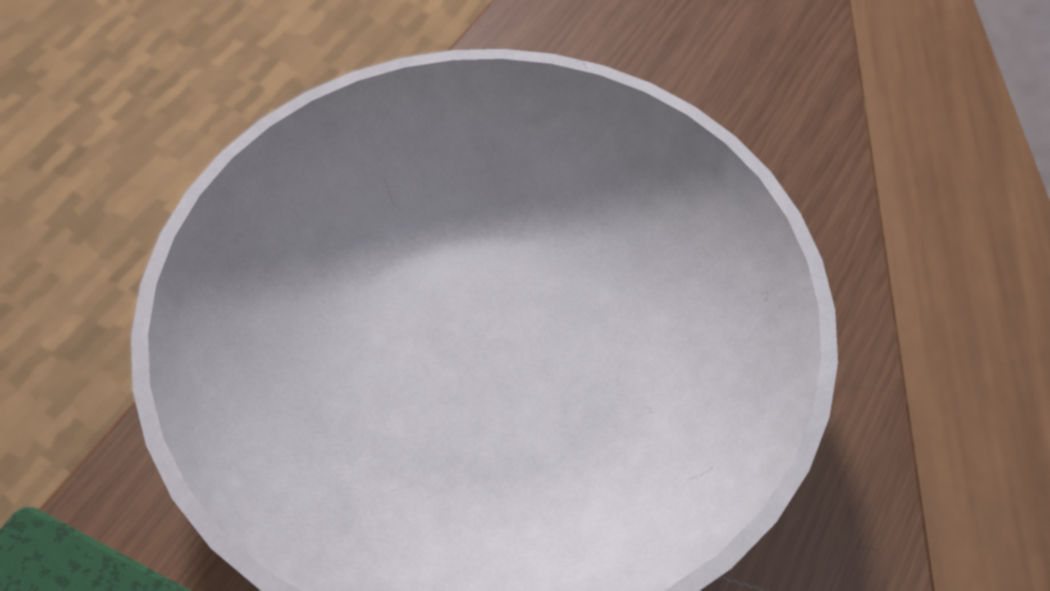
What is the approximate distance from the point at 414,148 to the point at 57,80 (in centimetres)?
123.8

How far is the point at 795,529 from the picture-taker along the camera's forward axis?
199mm

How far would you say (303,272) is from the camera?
21.9 cm

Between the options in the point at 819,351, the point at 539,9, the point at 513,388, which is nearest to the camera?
the point at 819,351

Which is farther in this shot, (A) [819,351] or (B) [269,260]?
(B) [269,260]

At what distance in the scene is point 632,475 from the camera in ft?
0.653

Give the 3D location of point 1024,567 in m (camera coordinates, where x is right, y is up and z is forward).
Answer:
(0.097, -0.053, 0.194)

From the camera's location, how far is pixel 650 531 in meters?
0.186

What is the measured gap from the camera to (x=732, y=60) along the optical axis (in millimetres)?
269

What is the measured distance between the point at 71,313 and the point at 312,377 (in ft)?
3.312

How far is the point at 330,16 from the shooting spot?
136.9cm

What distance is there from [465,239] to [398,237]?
0.015 m

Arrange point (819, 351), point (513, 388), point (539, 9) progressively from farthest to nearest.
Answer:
point (539, 9), point (513, 388), point (819, 351)

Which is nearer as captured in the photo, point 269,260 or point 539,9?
point 269,260

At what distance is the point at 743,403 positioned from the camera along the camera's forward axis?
197 millimetres

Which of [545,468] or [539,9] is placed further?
[539,9]

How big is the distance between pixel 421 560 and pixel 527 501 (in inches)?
0.95

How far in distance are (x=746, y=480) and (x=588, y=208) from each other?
76 millimetres

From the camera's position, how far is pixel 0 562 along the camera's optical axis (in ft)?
0.521

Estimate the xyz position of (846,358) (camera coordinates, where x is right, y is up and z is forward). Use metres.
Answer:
(0.071, -0.014, 0.221)

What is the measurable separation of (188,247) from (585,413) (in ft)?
0.284

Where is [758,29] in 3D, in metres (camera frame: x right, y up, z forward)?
(0.064, 0.073, 0.275)

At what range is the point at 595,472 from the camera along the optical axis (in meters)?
0.201
